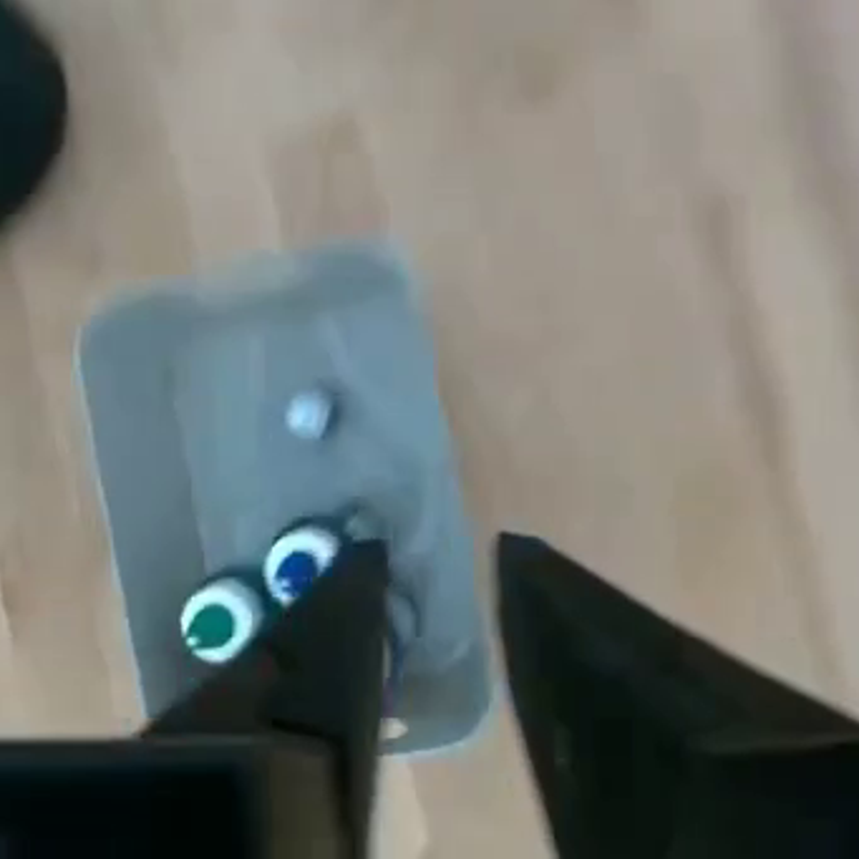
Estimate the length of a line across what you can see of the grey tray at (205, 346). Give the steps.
True size ≈ 15.5 cm
Edge pixels: (114, 548), (457, 480)
Size in pixels = √((457 - 114)² + (548 - 480)²) = 350 px
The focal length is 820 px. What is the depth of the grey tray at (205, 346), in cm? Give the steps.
Distance from the camera = focal length × true size / size in pixels = 820 × 15.5 / 350 = 36.3 cm
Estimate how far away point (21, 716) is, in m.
0.412
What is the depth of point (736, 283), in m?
0.363
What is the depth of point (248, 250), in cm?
39.9
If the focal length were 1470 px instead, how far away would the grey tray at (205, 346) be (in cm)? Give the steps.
Distance from the camera = focal length × true size / size in pixels = 1470 × 15.5 / 350 = 65.1 cm
